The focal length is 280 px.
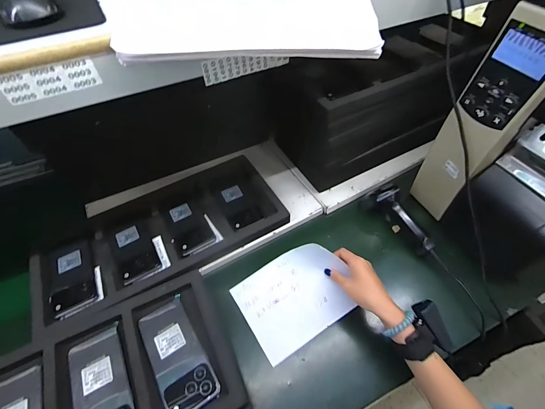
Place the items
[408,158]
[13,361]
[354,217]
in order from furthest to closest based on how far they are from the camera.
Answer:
[408,158] > [354,217] > [13,361]

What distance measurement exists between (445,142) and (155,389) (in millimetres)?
612

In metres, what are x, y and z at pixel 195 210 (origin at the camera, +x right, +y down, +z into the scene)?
(-0.169, 0.013, 0.614)

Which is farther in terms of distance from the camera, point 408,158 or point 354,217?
point 408,158

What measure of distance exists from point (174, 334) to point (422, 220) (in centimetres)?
55.1

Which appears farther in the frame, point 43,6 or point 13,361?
point 13,361

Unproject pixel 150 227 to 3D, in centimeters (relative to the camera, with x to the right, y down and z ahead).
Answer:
(-25.5, 4.9, 58.8)

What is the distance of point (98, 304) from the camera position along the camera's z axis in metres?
0.470

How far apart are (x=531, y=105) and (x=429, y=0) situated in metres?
0.207

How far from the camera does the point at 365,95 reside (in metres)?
0.494

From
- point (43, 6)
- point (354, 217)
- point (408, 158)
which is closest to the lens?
point (43, 6)

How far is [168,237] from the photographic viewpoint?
576 millimetres

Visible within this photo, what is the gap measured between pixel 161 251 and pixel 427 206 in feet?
1.883

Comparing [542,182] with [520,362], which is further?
[520,362]

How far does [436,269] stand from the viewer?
0.559 meters

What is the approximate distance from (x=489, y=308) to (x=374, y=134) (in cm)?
39.0

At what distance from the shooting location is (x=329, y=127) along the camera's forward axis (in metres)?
0.510

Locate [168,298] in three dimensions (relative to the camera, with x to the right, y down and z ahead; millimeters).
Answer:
(-176, 159, 473)

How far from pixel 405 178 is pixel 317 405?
514 millimetres

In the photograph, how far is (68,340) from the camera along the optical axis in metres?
0.438

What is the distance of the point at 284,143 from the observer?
0.767 metres

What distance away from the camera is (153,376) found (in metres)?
0.410

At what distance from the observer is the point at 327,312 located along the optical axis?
504mm
